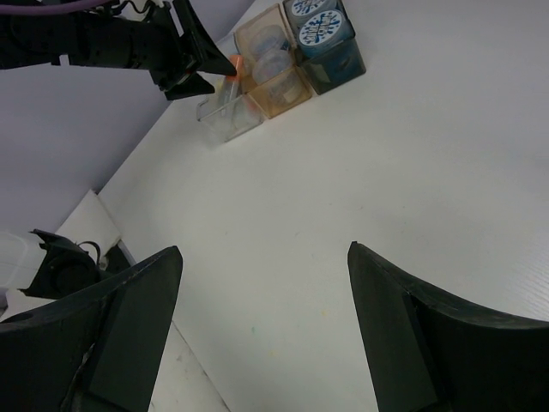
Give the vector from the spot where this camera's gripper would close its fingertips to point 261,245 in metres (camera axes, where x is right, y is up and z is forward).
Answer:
(-0.013, -0.027, 0.272)

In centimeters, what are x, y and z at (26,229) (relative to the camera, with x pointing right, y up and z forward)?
(-48.6, -4.1, 65.1)

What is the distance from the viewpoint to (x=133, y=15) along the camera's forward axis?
1.357 ft

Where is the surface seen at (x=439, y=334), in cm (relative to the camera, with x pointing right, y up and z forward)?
(3.3, -2.5, 6.7)

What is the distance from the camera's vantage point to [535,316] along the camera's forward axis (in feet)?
0.860

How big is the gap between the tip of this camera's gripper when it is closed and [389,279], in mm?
63

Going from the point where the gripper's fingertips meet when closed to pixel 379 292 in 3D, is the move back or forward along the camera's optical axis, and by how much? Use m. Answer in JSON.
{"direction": "back", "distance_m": 0.044}

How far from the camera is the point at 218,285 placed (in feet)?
1.406

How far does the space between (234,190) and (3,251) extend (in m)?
0.274

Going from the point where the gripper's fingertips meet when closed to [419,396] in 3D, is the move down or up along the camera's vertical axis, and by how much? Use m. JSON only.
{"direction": "down", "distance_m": 0.024}

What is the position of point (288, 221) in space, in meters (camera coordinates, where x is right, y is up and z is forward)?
(0.015, -0.015, 0.417)

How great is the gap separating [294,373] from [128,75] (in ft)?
1.926

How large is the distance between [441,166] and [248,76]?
296 millimetres

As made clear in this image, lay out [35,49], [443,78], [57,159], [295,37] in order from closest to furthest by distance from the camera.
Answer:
[35,49] < [443,78] < [295,37] < [57,159]

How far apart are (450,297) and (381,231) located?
0.898 ft

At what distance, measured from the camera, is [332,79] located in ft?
1.498

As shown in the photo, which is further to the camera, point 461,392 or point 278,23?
point 278,23

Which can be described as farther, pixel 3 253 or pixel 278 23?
pixel 278 23

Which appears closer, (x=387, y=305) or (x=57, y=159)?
(x=387, y=305)

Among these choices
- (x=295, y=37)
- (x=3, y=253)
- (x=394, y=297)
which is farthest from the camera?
(x=295, y=37)

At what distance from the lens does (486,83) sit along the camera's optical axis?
0.363 metres

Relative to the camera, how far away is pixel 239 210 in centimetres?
46.4

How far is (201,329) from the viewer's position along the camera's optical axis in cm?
41.4

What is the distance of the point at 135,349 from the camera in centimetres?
10.1

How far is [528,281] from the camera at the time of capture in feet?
0.897

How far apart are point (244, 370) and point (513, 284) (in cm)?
27.1

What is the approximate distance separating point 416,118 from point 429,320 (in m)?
0.364
